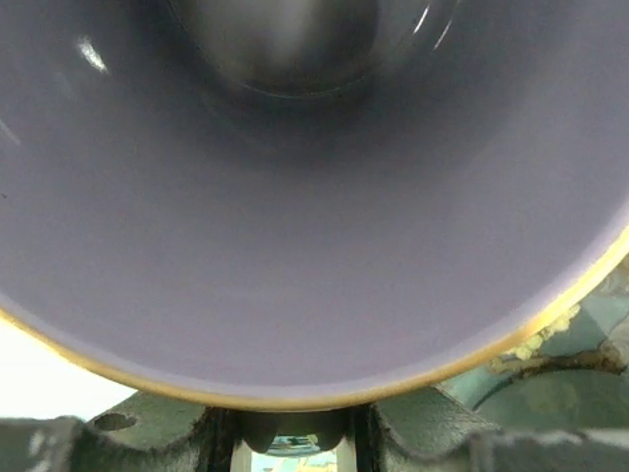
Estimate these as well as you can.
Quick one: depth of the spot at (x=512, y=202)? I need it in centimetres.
8.4 centimetres.
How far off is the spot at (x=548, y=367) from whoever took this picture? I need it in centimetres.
20.1 centimetres.
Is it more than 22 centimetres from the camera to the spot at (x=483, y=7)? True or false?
False.
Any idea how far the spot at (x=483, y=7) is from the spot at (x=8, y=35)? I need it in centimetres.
9.0 centimetres.
